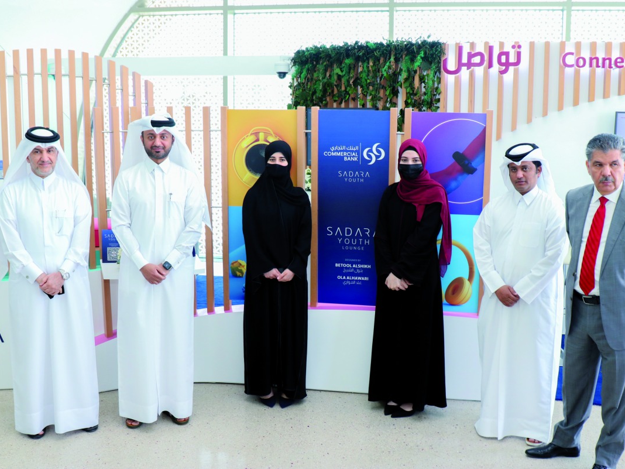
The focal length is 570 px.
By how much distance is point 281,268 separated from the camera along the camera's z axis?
3773 millimetres

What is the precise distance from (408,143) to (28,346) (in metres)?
2.57

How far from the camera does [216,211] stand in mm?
9753

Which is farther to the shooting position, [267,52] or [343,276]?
[267,52]

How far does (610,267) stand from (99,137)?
3.37 m

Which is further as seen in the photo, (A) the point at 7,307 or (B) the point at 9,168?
(A) the point at 7,307

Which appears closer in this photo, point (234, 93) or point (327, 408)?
point (327, 408)

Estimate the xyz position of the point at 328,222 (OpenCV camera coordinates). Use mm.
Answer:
(115, -84, 4089)

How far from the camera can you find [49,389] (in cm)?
347

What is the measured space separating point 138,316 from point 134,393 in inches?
19.3

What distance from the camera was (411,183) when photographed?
11.8 feet

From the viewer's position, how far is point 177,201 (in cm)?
357

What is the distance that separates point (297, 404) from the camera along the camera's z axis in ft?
12.9

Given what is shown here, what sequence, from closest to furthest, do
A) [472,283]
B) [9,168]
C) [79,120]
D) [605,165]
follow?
1. [605,165]
2. [9,168]
3. [472,283]
4. [79,120]

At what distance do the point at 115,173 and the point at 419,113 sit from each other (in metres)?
2.30

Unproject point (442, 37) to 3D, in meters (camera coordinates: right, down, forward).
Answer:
(1.97, -2.99, 8.64)

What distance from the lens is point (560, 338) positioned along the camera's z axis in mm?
3335

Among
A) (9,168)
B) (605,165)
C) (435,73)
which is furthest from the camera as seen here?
(435,73)

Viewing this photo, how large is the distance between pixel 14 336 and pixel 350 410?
2133 millimetres

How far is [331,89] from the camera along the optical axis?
731 cm

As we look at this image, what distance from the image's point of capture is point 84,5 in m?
8.64

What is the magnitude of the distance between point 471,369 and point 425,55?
414 cm

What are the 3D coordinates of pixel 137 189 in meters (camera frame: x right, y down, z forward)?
(-1.07, -0.28, 3.54)
